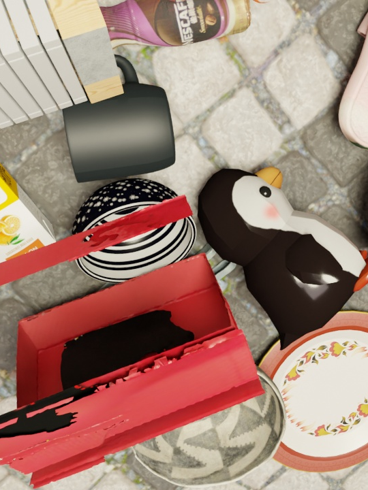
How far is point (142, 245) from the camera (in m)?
0.60
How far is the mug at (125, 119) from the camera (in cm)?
59.9
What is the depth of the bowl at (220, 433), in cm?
71.4
